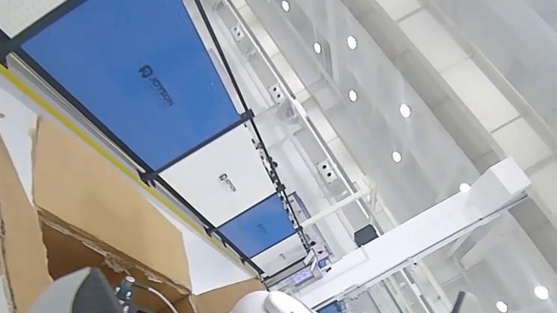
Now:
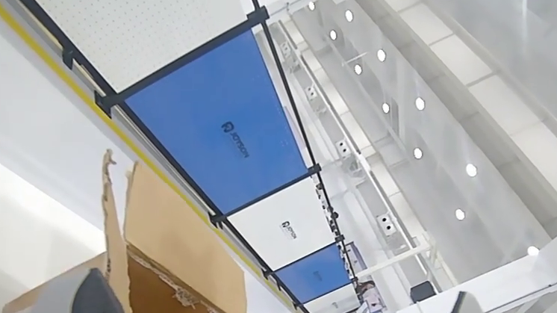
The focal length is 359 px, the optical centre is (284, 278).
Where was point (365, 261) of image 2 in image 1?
[309, 210]
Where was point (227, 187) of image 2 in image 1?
[154, 140]
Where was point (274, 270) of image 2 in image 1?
[217, 226]
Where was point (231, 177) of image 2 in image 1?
[158, 129]
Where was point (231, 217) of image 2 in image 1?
[163, 174]
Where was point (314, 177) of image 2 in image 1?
[248, 124]
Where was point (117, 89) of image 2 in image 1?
[10, 33]
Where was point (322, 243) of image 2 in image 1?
[263, 194]
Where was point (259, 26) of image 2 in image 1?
out of view
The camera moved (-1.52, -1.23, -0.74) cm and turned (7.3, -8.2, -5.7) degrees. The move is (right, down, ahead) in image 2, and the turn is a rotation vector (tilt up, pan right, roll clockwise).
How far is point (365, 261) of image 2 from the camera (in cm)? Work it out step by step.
Same point in image 1: (309, 210)
Lens distortion: small
With the camera's turn undone = (309, 210) rotated by (-7.3, 8.2, 5.7) degrees = (365, 261)
Shift in x = 365 − 365 = 0 px, too small to triangulate
Depth by eye ≈ 662.0 cm
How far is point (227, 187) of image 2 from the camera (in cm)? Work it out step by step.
Same point in image 1: (154, 140)
Lens distortion: small
With the camera's turn undone = (154, 140) rotated by (-7.3, 8.2, 5.7) degrees = (224, 186)
Shift in x = 224 − 227 = -3 px, too small to triangulate
Depth by eye ≈ 311.9 cm
